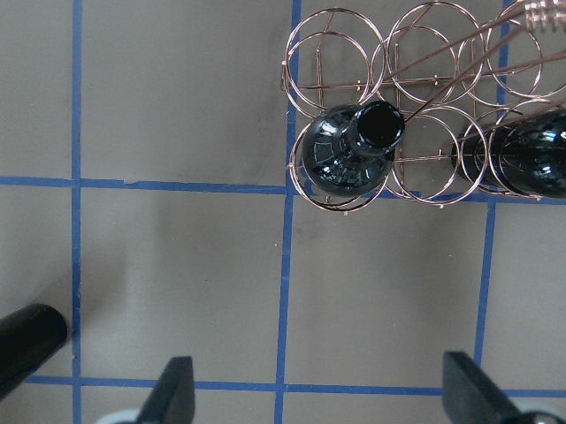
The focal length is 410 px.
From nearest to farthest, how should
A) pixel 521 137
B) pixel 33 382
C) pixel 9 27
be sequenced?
pixel 521 137, pixel 9 27, pixel 33 382

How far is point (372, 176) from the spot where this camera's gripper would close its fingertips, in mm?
174

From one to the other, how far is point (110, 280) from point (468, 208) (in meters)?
0.424

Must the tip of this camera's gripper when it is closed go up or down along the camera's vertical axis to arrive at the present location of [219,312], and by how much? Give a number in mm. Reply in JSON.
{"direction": "down", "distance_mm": 62}

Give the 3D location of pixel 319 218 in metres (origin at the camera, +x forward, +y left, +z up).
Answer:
(0.473, -0.037, -0.011)

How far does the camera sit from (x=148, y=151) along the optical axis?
1.520 ft

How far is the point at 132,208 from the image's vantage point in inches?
18.48

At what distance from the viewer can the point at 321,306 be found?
0.483 m

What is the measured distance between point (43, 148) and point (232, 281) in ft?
0.857

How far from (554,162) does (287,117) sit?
0.263 m

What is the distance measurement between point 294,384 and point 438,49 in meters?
0.423

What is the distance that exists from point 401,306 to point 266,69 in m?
0.316

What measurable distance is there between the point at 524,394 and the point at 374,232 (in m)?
0.276

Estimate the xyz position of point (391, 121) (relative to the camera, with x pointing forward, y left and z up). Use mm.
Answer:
(215, -54, 46)

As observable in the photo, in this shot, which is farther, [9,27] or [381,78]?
[9,27]

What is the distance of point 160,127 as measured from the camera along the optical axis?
461 millimetres

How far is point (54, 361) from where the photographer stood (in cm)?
48.6

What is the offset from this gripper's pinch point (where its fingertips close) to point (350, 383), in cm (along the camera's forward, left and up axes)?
(33.3, -6.5, -15.1)

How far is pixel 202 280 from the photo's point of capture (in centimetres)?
47.8

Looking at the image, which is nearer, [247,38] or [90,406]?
[247,38]

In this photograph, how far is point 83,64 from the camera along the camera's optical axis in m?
0.453

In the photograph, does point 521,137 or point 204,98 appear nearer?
point 521,137

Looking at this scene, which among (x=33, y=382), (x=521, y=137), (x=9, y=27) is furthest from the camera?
(x=33, y=382)

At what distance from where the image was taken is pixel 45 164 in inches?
18.22

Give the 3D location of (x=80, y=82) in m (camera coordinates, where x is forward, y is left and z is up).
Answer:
(0.455, 0.232, 0.142)

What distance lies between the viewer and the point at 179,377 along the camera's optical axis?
12.8cm

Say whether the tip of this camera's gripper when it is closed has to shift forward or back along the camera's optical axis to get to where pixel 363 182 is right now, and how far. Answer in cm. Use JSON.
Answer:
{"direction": "forward", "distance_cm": 14.3}
